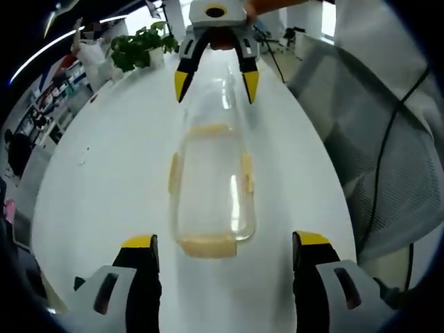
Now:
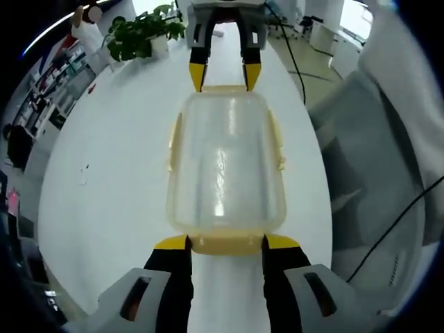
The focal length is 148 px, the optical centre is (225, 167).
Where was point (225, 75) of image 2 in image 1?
[213, 71]
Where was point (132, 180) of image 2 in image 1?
[129, 146]
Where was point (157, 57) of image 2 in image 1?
[155, 67]
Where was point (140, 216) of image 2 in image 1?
[131, 174]
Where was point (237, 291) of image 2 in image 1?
[236, 244]
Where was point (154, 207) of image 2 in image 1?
[146, 162]
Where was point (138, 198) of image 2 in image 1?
[132, 159]
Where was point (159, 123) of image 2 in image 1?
[157, 106]
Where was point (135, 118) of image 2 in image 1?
[136, 107]
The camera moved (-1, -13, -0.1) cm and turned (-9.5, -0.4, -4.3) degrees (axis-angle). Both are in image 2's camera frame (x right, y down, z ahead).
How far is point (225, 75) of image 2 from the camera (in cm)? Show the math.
Same point in image 1: (213, 71)
Lens distortion: too large to triangulate
Depth by eye ≈ 37.3 cm
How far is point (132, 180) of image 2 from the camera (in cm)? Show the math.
Same point in image 1: (129, 146)
Lens distortion: too large to triangulate
Depth by eye ≈ 25.9 cm
